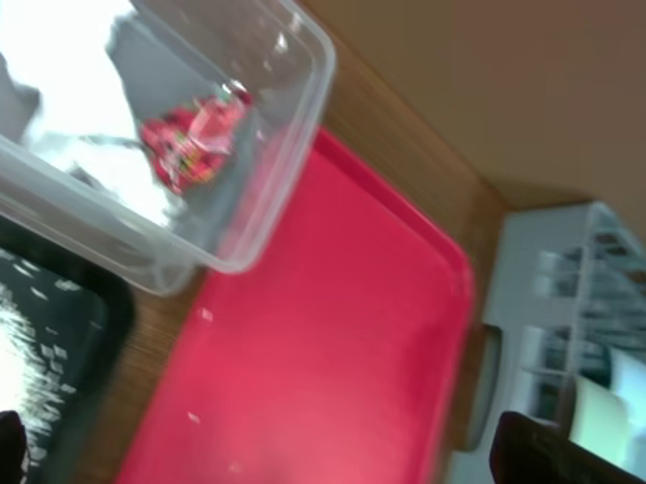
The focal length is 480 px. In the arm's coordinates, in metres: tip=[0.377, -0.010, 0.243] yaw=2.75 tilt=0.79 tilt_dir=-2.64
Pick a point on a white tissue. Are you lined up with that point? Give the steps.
White tissue: at (50, 31)
Spot straight below the gripper: (50, 360)
Gap right in the image ≈ -0.019 m
Gap up in the image ≈ 0.199 m
Image right, in the arm's axes = (cos(yaw), sin(yaw)) = (cos(2.75), sin(2.75)) = (-0.924, 0.382)
Image up, in the arm's axes = (-sin(yaw), cos(yaw)) = (-0.382, -0.924)
Move = gap right × image right + gap up × image up = -0.019 × (-0.924, 0.382) + 0.199 × (-0.382, -0.924) = (-0.058, -0.191) m
Goal = tip + move = (0.377, -0.010) + (-0.058, -0.191) = (0.319, -0.201) m
Distance to move = √((-0.058)² + (-0.191)²) = 0.200 m
Lined up (within 0.02 m)? 0.200 ≥ 0.02, so no
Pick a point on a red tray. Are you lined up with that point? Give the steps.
Red tray: at (286, 440)
Spot straight below the gripper: (50, 360)
Gap right in the image ≈ 0.189 m
Gap up in the image ≈ -0.071 m
Image right, in the arm's axes = (cos(yaw), sin(yaw)) = (cos(2.75), sin(2.75)) = (-0.924, 0.382)
Image up, in the arm's axes = (-sin(yaw), cos(yaw)) = (-0.382, -0.924)
Move = gap right × image right + gap up × image up = 0.189 × (-0.924, 0.382) + (-0.071) × (-0.382, -0.924) = (-0.148, 0.138) m
Goal = tip + move = (0.377, -0.010) + (-0.148, 0.138) = (0.229, 0.128) m
Distance to move = √((-0.148)² + 0.138²) = 0.202 m
Lined up (within 0.02 m)? 0.202 ≥ 0.02, so no
